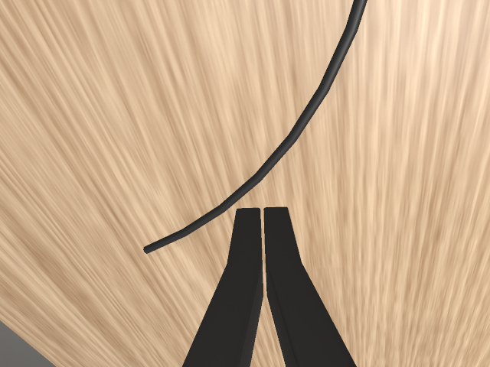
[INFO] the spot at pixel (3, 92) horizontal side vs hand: left
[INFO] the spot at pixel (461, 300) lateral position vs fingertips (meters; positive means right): 0.140
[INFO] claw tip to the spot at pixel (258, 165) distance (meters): 0.057
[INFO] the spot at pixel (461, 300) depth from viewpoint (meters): 0.235
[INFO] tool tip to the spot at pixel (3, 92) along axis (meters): 0.059
